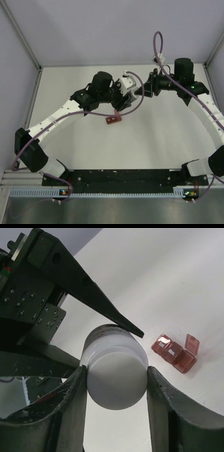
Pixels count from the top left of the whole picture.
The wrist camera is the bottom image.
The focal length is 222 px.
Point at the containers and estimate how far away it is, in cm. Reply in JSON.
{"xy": [175, 352], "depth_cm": 42.1}
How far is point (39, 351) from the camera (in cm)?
18.7
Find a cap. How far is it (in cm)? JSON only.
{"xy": [116, 380], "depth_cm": 13.6}
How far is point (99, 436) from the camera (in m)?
0.47
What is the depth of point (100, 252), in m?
0.67
